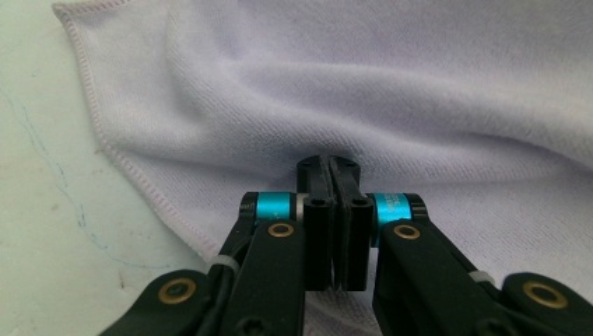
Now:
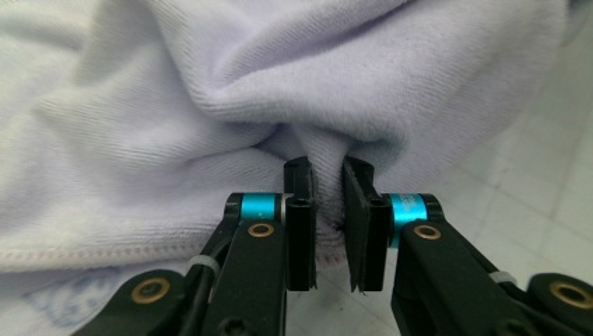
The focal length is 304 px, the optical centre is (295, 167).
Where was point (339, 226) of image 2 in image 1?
moved
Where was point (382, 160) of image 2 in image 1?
moved
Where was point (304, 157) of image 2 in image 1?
moved
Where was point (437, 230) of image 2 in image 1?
on the gripper
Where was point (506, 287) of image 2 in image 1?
on the gripper
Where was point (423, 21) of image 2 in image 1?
out of view
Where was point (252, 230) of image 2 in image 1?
on the gripper
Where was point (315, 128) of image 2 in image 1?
moved
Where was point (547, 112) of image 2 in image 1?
out of view
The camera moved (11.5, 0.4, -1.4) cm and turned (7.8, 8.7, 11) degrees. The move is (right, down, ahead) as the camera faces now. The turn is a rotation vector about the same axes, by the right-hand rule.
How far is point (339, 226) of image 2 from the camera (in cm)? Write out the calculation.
In image 1: it moved, so can't triangulate
Depth by eye ~ 9.8 cm
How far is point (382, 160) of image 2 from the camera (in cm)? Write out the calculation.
In image 1: it moved, so can't triangulate
Depth by eye ~ 9.9 cm
